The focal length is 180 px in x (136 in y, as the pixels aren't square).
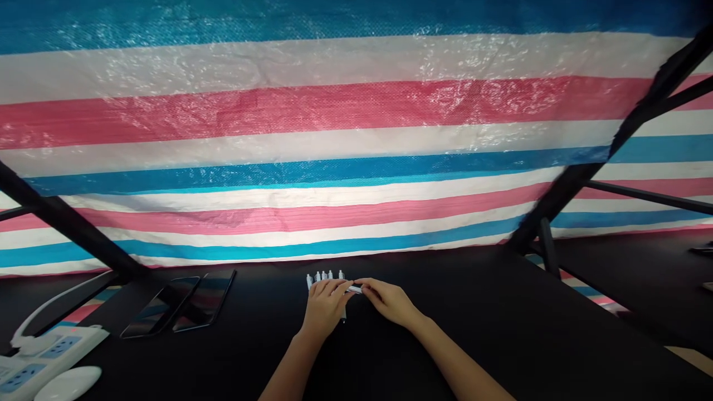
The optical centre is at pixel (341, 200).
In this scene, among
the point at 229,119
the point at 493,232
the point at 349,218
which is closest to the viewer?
the point at 229,119

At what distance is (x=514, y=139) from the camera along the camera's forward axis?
293 millimetres

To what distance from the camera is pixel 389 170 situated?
0.315 meters

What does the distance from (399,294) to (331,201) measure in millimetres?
270

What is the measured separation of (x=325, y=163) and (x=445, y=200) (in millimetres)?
287

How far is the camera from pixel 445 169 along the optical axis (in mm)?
322

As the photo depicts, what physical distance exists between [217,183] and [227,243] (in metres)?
0.200

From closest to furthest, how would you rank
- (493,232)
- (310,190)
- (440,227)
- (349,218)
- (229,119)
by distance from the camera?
(229,119), (310,190), (349,218), (440,227), (493,232)

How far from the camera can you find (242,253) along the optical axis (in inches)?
17.91

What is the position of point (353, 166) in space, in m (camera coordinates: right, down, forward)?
(0.020, -0.079, 0.304)

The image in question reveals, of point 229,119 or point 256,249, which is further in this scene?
point 256,249

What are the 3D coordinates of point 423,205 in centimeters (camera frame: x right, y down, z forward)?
(18.1, 1.4, 39.0)

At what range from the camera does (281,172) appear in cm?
30.0

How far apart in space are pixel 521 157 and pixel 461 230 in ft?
0.854

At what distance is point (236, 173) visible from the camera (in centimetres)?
30.6

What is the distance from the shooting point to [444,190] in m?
0.363

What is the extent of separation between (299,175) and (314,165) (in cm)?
3.5

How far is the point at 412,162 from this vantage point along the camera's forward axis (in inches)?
12.06

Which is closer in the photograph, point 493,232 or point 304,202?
point 304,202

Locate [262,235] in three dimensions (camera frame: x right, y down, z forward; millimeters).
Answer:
(-179, 102, 395)

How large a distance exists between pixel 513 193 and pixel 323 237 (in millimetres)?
485

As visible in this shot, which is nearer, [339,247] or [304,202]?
[304,202]

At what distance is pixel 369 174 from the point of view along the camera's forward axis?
31.7cm
